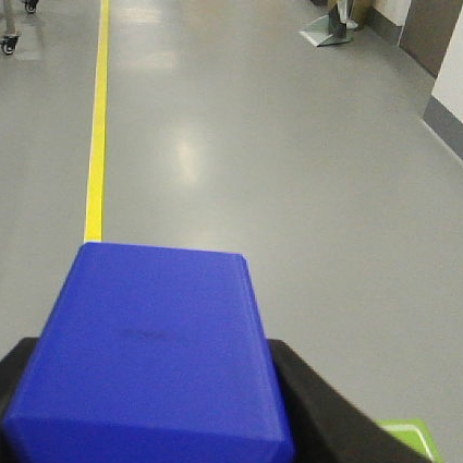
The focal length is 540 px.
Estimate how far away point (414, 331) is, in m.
1.48
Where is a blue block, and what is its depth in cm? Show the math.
Location: (146, 414)
Edge pixels: (20, 382), (277, 382)
Apparent size = 277 - 20 = 257 px
Physical size: about 4.4 cm
Depth = focal length * physical size / apparent size = 540 * 4.4 / 257 = 9.2 cm
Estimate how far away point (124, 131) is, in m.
2.32
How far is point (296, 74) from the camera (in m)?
2.86
